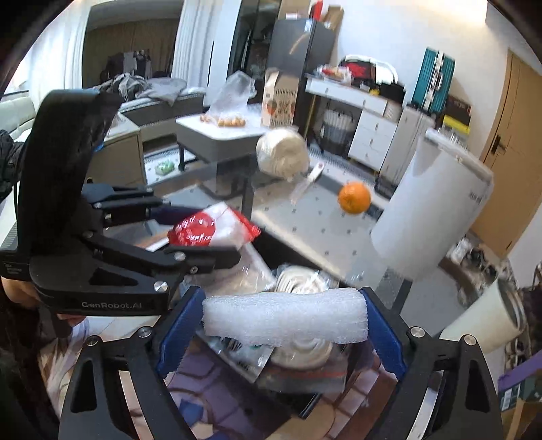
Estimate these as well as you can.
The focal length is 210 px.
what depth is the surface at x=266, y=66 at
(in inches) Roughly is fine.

It's about 72 in away.

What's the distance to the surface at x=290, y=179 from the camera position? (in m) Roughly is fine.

Roughly 0.45 m from the viewpoint.

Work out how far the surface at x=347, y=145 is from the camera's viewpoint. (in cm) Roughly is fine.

That's 184 cm.

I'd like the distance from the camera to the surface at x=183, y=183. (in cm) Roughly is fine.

It's 38 cm away.

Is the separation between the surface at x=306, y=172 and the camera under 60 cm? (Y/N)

Y.

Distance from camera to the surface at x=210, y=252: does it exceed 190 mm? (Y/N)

N.

